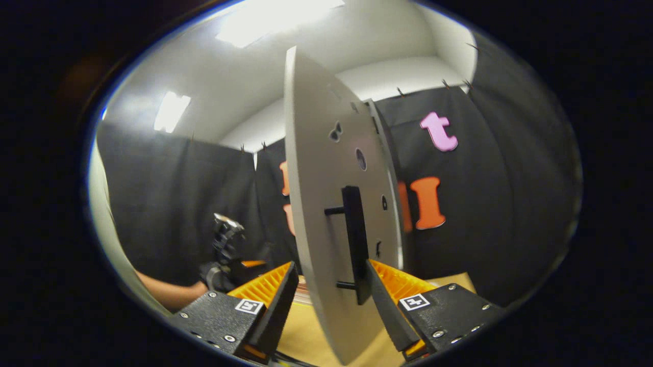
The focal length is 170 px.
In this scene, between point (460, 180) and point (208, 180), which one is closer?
point (460, 180)

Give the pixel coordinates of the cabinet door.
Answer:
[326,214]

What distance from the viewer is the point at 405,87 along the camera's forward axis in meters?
0.826

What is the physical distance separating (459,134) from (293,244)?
3.895 feet

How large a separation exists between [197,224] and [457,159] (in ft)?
5.544

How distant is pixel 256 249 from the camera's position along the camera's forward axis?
947 millimetres

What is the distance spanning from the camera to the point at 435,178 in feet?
2.236

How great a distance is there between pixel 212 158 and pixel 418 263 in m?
1.484

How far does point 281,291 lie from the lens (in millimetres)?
87

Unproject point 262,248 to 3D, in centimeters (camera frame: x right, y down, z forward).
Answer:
(-42.9, 45.7, 94.4)

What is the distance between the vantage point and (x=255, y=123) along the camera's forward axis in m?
1.784

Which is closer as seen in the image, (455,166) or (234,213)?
(455,166)

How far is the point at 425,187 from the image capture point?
0.703 metres

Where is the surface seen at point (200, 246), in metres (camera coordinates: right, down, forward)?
(-0.893, 0.469, 0.819)

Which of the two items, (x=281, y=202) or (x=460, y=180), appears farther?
(x=281, y=202)

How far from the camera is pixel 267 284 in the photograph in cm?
9.4

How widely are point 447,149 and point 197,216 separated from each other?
1.657m

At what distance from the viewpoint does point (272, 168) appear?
90.4cm
